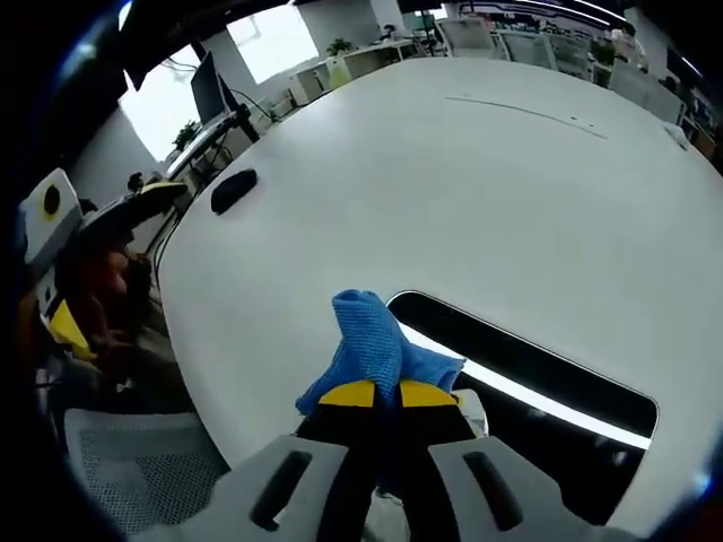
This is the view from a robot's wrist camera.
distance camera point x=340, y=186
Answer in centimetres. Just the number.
26.1
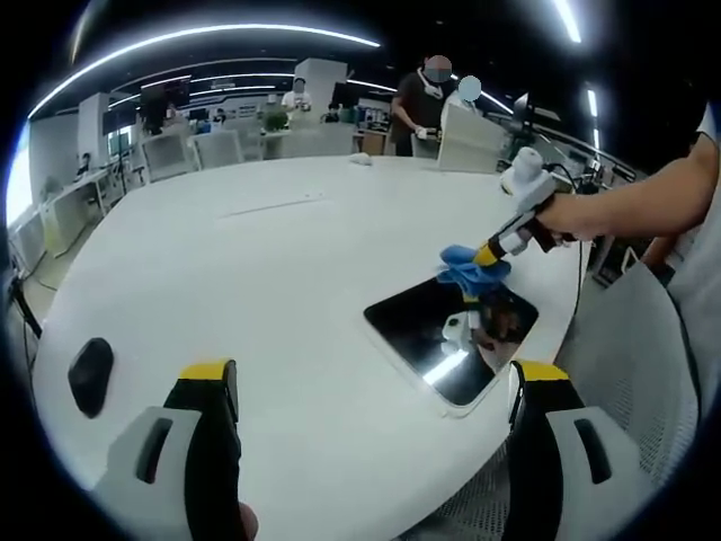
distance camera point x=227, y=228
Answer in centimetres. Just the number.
46.4
